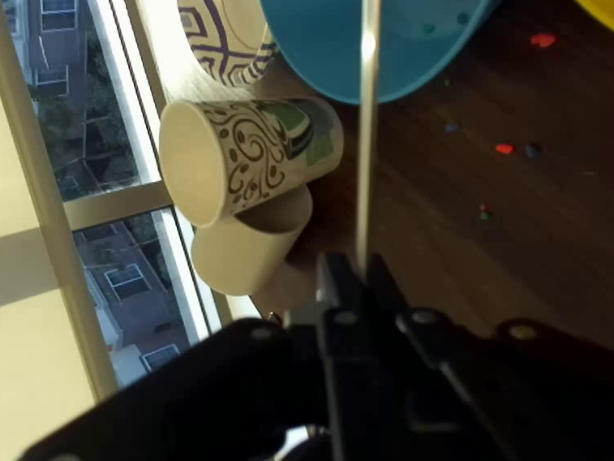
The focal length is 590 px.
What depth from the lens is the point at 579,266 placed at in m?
0.33

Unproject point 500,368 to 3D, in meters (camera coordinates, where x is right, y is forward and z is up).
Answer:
(0.033, 0.107, -0.024)

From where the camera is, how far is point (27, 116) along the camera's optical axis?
2.618ft

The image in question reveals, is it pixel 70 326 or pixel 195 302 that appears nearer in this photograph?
pixel 70 326

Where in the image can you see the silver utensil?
(367, 118)

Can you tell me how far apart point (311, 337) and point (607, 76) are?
22.9 centimetres

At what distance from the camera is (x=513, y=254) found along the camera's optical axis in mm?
352

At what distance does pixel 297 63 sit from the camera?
0.35m

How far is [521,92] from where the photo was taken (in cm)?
32.3

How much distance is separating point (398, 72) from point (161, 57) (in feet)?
1.20

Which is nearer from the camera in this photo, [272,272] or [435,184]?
[435,184]

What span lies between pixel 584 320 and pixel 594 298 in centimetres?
1.4

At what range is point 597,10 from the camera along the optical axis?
0.726ft

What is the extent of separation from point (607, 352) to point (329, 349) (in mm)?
54

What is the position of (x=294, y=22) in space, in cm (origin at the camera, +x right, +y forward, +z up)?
(-0.8, 35.9, 12.5)

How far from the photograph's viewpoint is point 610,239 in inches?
12.16

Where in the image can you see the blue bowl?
[310, 12]

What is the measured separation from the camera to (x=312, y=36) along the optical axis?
0.36 metres

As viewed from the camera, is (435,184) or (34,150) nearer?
(435,184)
